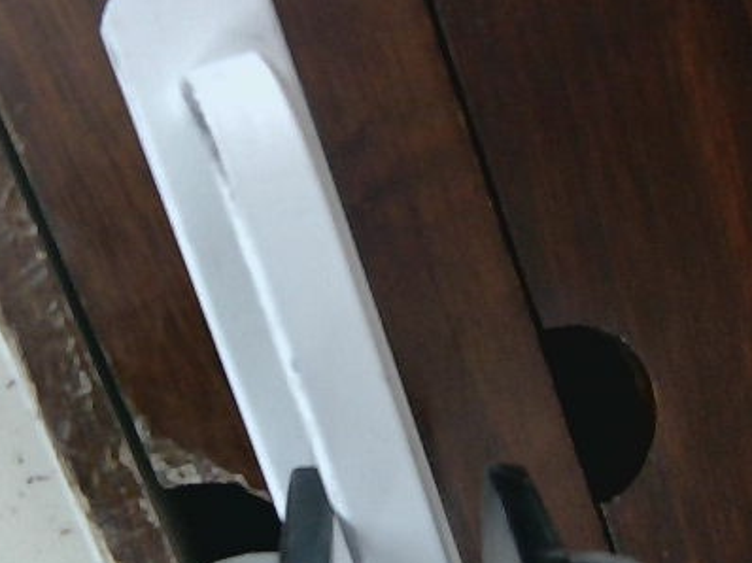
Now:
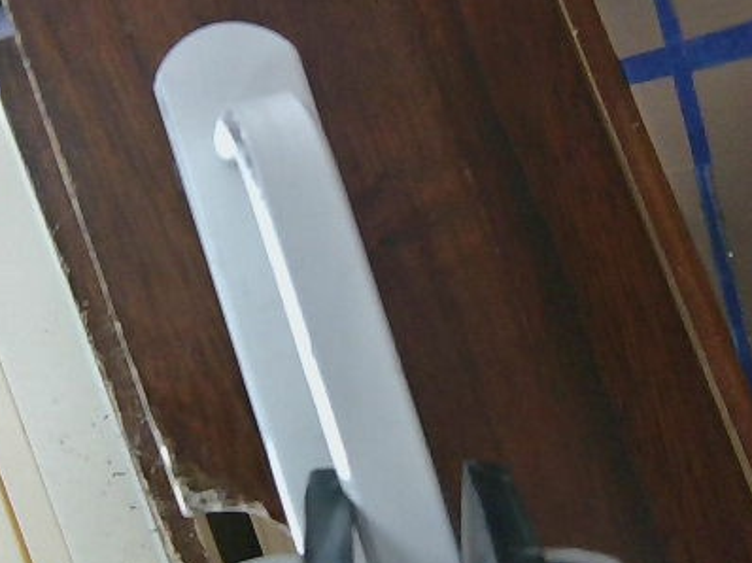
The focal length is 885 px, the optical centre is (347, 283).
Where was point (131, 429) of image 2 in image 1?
[53, 411]
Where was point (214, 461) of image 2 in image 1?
moved
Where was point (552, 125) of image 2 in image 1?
out of view
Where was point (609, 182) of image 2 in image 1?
out of view
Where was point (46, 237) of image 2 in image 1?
out of view
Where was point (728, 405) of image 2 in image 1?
out of view
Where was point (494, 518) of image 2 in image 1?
on the gripper
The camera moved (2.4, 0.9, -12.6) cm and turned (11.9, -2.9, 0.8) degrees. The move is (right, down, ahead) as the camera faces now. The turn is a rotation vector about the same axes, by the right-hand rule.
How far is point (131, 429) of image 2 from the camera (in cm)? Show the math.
In image 1: (53, 411)
Lens distortion: small
With the camera's turn undone = (53, 411) rotated by (-11.9, 2.9, -0.8) degrees = (91, 608)
Shift in y = 608 - 429 = 179 px
Pixels from centre = 608 - 283 = 325 px
Depth = (focal length · move down - pixels from centre · move ahead) / shift = (885 · 0.9 - 325 · (-12.6)) / 179 = (796.5 - (-4095)) / 179 = 4891.5 / 179 = 27.3 cm
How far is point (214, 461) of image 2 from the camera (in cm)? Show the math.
In image 1: it moved, so can't triangulate
Depth by eye ≈ 16.8 cm
